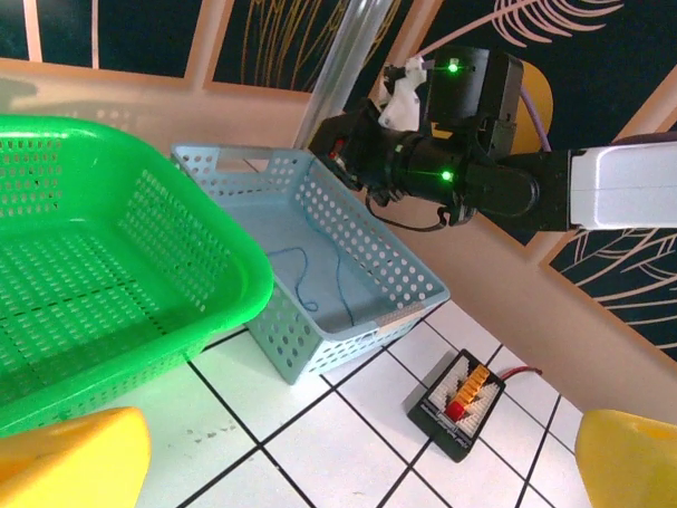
Pulling the black connector board at x=454, y=432 to centre it in the picture: is the leading edge its right or left side? Format: JSON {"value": "left"}
To blur out the black connector board at x=454, y=432 for privacy, which half of the image can stay sharp, left or right? Format: JSON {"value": "left"}
Would the part of the green basket at x=125, y=267 survive a crop that discards the left half of the image? Format: JSON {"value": "no"}
